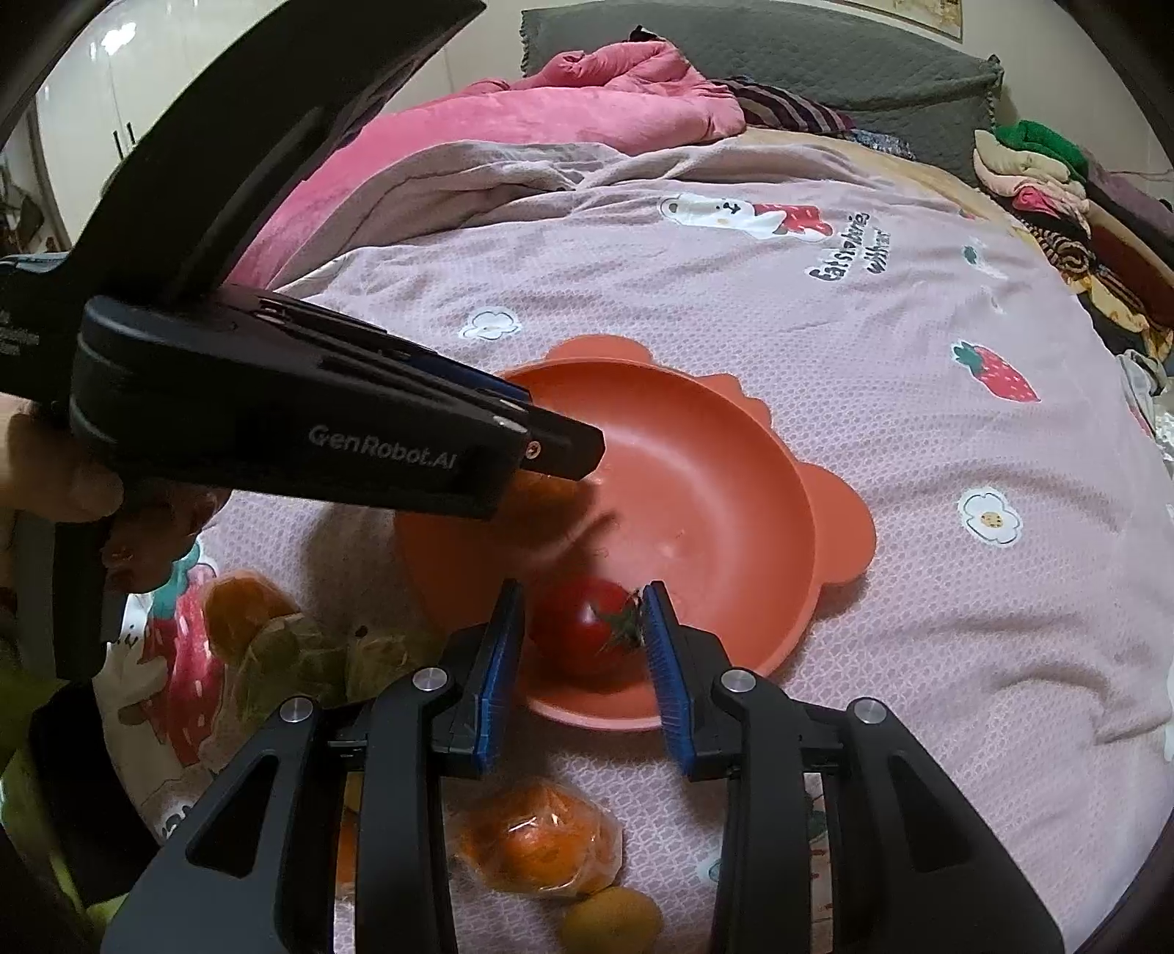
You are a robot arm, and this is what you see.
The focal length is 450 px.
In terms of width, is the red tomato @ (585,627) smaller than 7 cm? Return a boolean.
true

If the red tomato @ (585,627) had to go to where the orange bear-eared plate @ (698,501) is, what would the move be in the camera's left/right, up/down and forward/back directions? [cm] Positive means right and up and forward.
(4.2, 3.1, 5.0)

